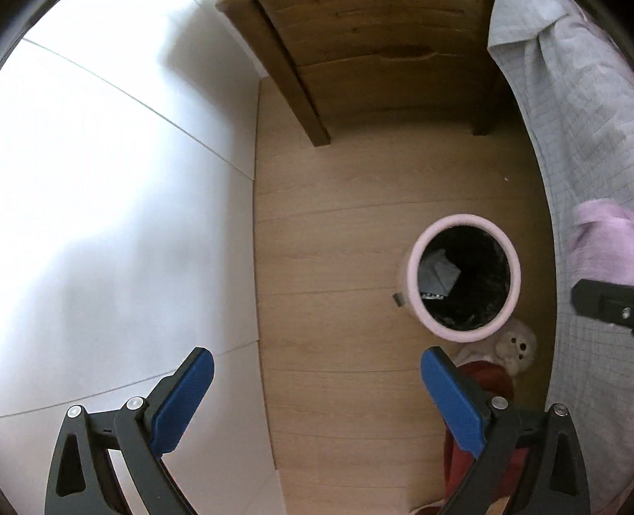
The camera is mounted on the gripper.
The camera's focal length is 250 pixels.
* **measured depth of the spot at pixel column 530, row 280:** 17.8 in
* **the spot at pixel column 389, row 205 depth from viewpoint:** 22.2 in
* **the spot at pixel column 178, row 171 distance to camera:** 15.1 in
* **the spot at pixel column 229, row 460–the spot at pixel column 295, row 490 distance:** 13.5 in
* **lens-to-spot at pixel column 380, row 282 distance:** 21.7 in
* **deeper of the spot at pixel column 416, row 125 and the spot at pixel column 229, row 460:** The spot at pixel column 416, row 125
